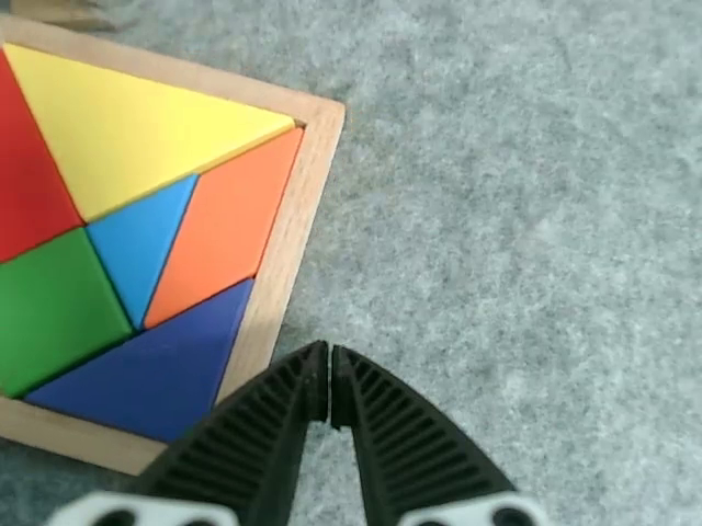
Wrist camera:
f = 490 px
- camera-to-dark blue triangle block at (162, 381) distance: 5.2 inches
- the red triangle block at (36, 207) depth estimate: 5.6 inches
